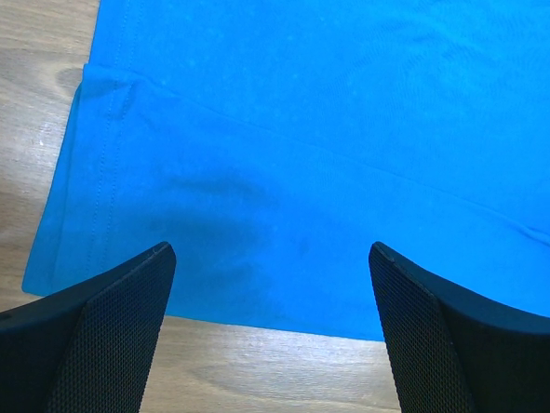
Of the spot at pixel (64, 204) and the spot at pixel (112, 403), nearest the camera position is the spot at pixel (112, 403).
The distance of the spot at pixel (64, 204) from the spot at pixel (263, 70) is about 131 millimetres.
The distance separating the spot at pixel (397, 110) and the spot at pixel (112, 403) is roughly 221 millimetres.
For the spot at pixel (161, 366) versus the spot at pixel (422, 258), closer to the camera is the spot at pixel (161, 366).
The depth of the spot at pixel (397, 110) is 238 millimetres.
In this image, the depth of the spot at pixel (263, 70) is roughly 213 millimetres.
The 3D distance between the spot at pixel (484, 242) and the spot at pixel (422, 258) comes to 54 millimetres.
